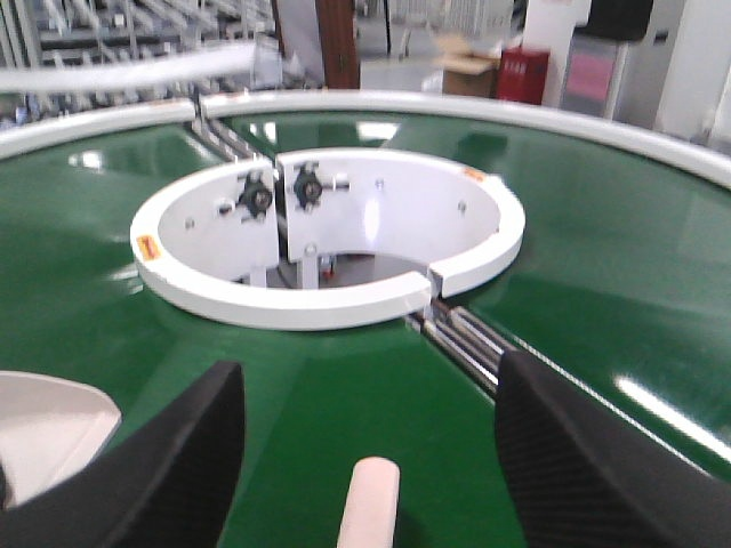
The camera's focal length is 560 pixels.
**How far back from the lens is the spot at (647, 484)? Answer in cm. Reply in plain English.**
Measured from the camera, the spot at (647, 484) is 7.1 cm away.

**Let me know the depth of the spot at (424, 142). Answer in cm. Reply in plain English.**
The camera sees the spot at (424, 142) at a depth of 139.9 cm.

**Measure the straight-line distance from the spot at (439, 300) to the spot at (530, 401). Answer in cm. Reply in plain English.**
The real-world distance between the spot at (439, 300) and the spot at (530, 401) is approximately 66.6 cm.

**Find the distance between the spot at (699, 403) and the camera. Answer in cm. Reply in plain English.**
From the lens, the spot at (699, 403) is about 59.5 cm away.

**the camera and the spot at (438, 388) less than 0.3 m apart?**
No

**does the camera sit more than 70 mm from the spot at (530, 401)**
Yes

